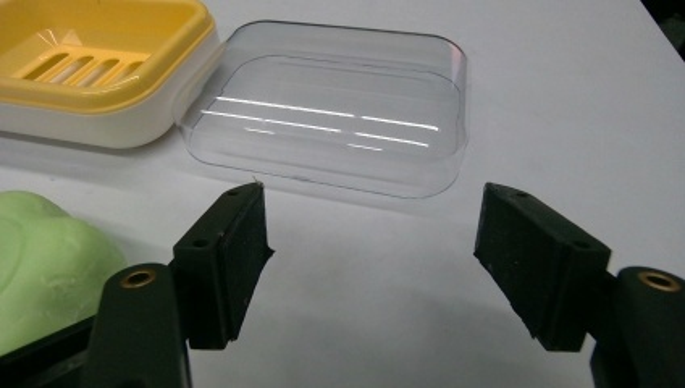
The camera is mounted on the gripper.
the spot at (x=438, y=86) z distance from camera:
19.2 centimetres
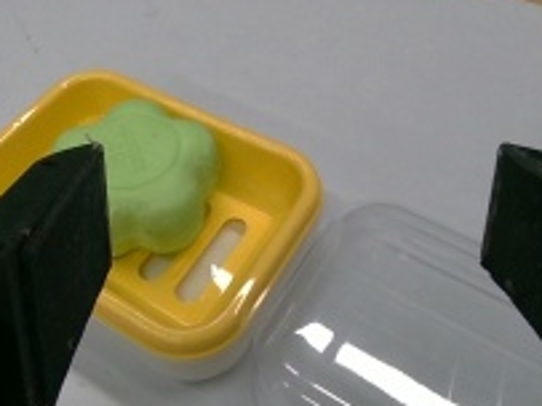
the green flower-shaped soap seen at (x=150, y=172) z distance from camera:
20.8 centimetres
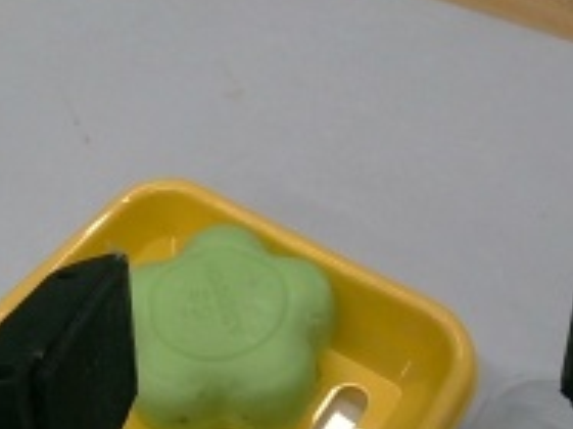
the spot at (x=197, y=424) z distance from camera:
17.2 centimetres
